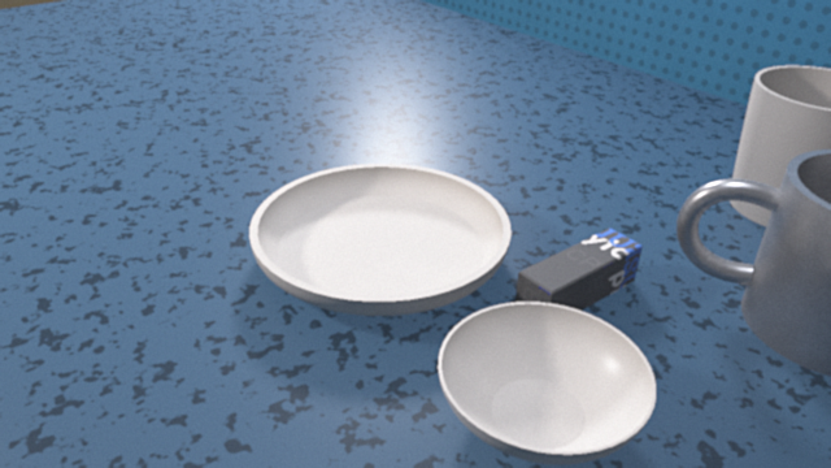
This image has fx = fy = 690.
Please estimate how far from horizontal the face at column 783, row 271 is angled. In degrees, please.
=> 90
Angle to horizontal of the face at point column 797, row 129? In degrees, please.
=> 87
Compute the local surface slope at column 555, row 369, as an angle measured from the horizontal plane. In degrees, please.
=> 33
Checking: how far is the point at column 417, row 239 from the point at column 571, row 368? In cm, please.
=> 12.0
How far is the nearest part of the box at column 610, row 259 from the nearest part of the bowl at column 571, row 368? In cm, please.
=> 1.3
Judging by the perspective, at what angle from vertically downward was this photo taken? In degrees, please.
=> 58
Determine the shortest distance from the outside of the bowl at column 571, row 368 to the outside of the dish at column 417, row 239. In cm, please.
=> 2.5
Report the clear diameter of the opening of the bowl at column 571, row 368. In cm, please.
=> 7.9
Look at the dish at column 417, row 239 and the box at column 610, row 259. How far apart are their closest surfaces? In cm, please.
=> 1.3
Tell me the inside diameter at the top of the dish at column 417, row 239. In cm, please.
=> 12.7
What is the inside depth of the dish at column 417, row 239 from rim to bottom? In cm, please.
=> 1.5
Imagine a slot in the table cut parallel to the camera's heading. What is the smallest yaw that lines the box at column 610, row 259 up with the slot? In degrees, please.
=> 51
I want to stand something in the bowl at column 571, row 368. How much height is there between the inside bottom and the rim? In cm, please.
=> 2.4
